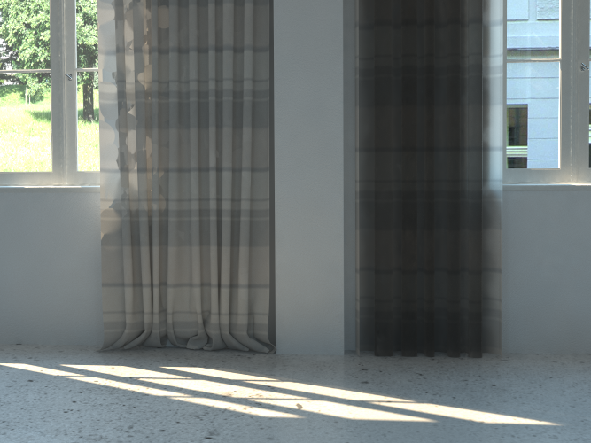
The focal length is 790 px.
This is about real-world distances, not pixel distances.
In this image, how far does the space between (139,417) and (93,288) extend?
4.63 feet

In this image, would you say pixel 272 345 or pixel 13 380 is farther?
pixel 272 345

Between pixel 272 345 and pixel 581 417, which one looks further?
pixel 272 345

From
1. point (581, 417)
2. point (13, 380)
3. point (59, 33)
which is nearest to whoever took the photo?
point (581, 417)

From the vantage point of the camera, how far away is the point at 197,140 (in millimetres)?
4306

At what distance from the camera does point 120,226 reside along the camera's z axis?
4.39 meters

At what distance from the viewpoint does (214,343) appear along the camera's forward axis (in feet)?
14.3

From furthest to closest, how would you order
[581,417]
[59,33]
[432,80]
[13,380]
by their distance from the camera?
[59,33] → [432,80] → [13,380] → [581,417]

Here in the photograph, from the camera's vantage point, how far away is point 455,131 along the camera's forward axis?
13.8 feet

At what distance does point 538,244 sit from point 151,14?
2.46 meters

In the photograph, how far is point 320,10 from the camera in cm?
421

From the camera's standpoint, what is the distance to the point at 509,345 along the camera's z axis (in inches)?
174

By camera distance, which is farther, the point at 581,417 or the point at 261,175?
the point at 261,175

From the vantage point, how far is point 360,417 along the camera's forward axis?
3.29m

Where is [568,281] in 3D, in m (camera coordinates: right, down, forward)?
(1.47, 0.32, 4.38)

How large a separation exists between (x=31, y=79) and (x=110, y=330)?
1.55 metres

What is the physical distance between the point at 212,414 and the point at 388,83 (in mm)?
1974

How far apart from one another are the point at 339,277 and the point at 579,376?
1.28 m

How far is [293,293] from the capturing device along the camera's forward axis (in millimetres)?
4330

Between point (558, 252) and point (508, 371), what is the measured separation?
2.51 ft

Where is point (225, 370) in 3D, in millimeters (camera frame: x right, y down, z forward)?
(-356, 755, 4000)

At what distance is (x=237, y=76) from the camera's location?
4.33 metres

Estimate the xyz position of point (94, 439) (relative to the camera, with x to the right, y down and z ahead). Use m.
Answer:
(-0.77, 0.83, 3.00)
